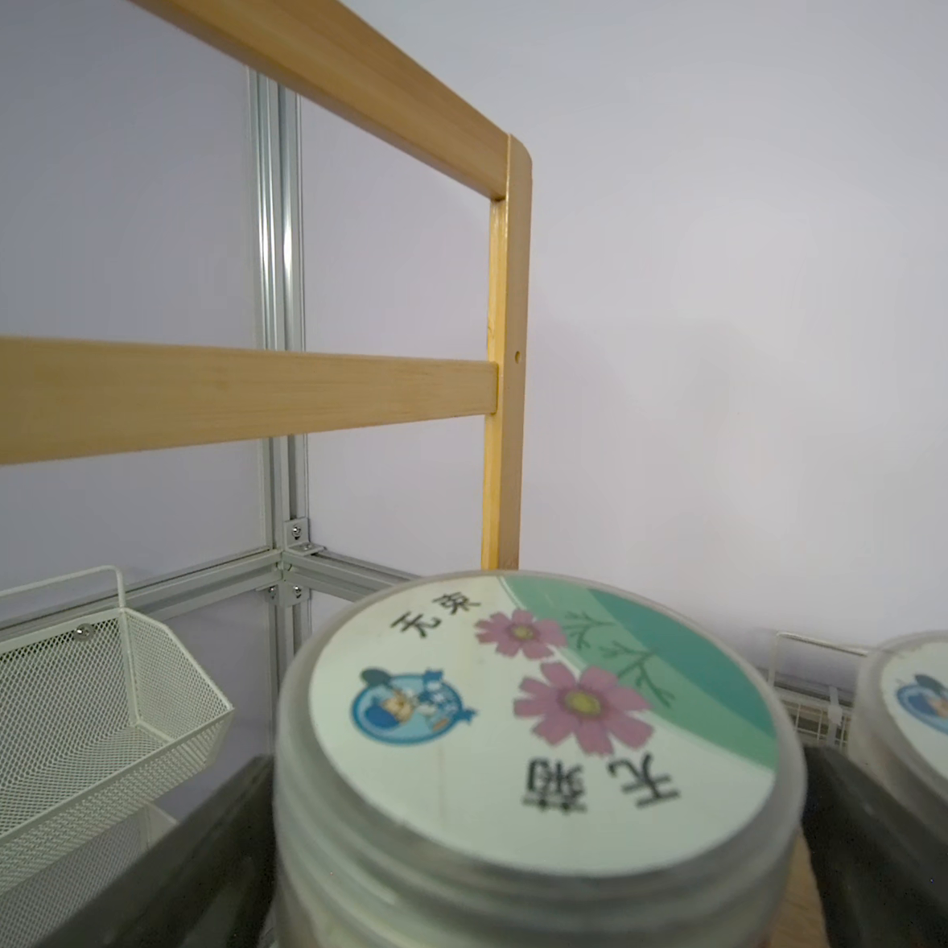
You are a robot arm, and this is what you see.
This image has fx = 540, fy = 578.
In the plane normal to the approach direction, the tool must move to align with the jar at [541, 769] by 0.0 cm to the left and 2.2 cm up.
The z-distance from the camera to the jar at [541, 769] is 7.2 cm.
